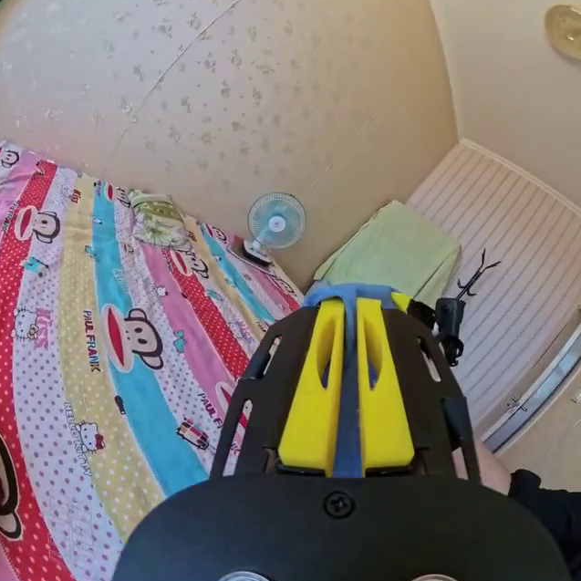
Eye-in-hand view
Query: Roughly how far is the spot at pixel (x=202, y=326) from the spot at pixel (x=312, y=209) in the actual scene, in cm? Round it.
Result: 152 cm.
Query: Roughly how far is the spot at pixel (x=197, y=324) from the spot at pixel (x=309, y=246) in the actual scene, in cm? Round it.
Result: 163 cm.
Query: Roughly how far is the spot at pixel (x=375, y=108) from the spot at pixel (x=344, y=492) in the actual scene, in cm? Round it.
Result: 227 cm.
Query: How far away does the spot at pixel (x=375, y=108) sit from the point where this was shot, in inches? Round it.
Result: 66 in.
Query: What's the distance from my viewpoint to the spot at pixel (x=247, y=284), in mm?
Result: 1342 mm.
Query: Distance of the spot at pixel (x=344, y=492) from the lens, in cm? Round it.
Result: 5 cm.
